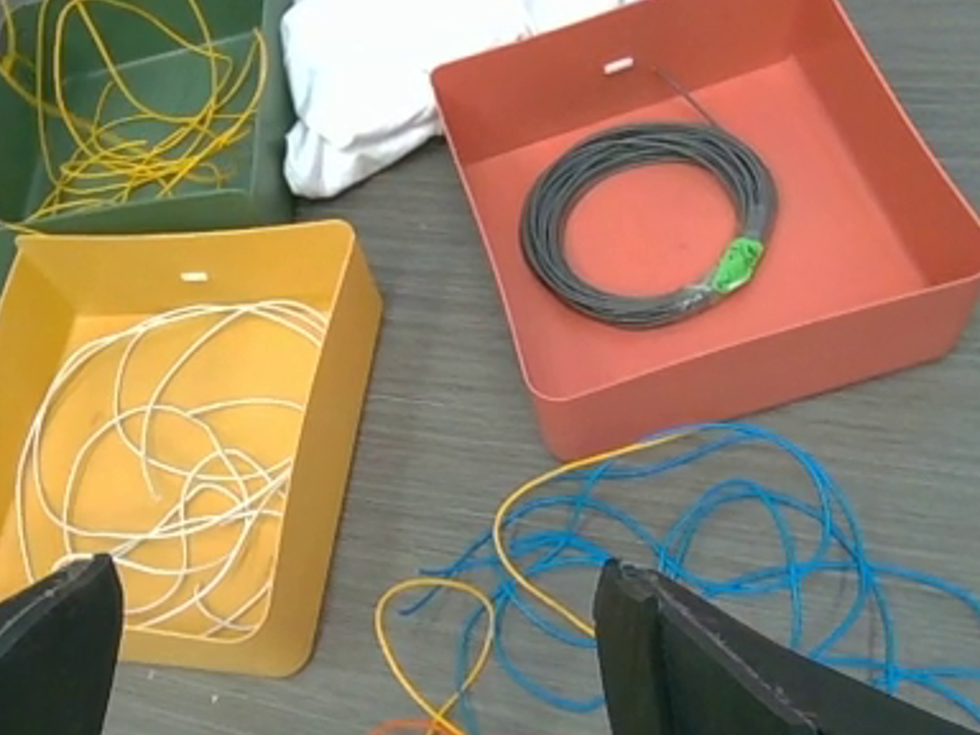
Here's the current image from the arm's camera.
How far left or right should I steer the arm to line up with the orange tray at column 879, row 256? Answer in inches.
9 in right to line up with the orange tray at column 879, row 256.
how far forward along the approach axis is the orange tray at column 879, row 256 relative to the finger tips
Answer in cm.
Something like 28 cm.
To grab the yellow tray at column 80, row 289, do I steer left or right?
Confirmed: left.
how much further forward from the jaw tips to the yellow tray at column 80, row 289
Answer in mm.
Close to 334 mm.
